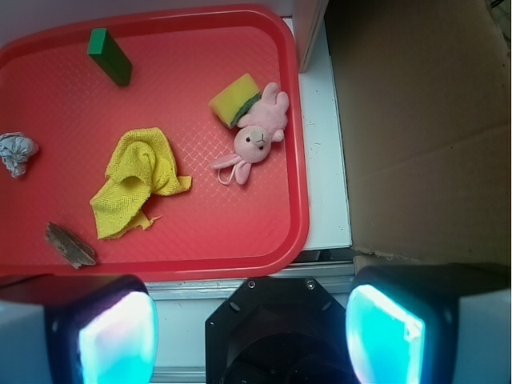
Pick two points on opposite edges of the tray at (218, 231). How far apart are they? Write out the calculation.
Real span: about 31.4 cm
Edges: (40, 150), (302, 139)
Span in pixels = sqrt((302 - 40)^2 + (150 - 139)^2) = 262 px
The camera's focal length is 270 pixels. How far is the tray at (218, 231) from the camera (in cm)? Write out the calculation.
Depth = focal length * real span / span in pixels = 270 * 31.4 / 262 = 32.4 cm
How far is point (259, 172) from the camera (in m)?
0.305
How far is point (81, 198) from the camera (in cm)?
30.3
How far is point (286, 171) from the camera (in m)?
0.306
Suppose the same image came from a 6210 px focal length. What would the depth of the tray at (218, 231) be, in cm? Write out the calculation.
Depth = focal length * real span / span in pixels = 6210 * 31.4 / 262 = 744.3 cm
